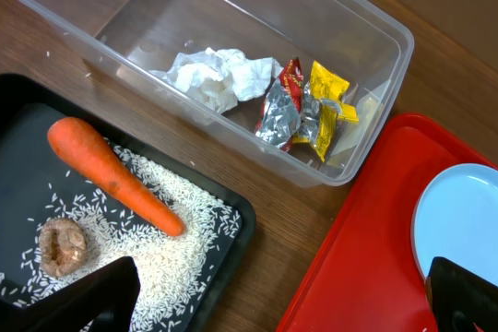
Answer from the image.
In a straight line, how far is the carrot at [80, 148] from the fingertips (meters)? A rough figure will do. 0.25
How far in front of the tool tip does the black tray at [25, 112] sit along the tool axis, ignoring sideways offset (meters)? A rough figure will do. 0.21
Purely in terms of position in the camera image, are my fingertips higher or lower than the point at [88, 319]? higher
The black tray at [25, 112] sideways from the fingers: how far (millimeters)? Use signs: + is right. -257
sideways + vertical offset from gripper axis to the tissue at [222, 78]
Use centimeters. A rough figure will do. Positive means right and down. (-6, -2)
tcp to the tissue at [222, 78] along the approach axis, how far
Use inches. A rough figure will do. 9
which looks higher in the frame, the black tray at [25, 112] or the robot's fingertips the black tray at [25, 112]
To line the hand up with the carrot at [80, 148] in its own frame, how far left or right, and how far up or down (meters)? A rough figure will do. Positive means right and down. (-0.18, 0.03)
